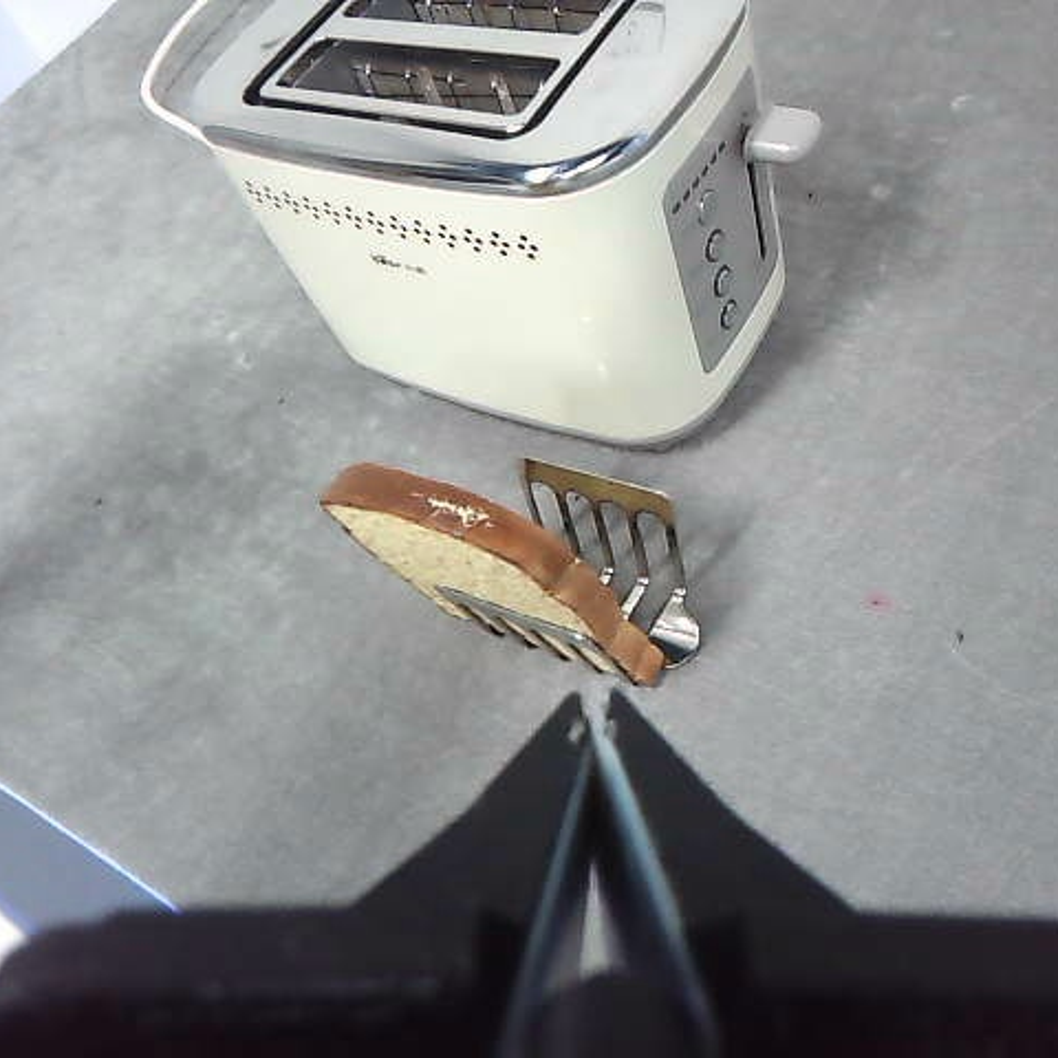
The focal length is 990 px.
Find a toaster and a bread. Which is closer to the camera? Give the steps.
Toaster: pixel (512, 192), depth ~ 37.0 cm
Bread: pixel (433, 530), depth ~ 33.4 cm
Comparison: 33.4 < 37.0
Closer: bread
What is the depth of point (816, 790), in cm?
39.4
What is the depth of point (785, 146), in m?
0.405
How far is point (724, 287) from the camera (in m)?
0.446
